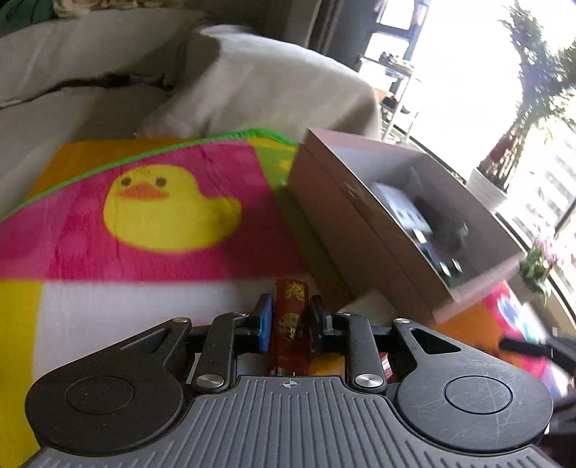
(1) In this image, which is closer: pixel (154, 299) or the colourful play mat near (144, 252)? Write 'skip' for anything that's not in the picture.
Solution: pixel (154, 299)
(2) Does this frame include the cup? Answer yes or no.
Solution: no
(3) How do pixel (116, 67) and the box near (360, 230) compare, which is closer to the camera? Write 'skip' for anything that's not in the picture.
Solution: the box near (360, 230)
(4) Estimate depth: pixel (507, 322). Give it in centimetres.
Solution: 22.1 cm
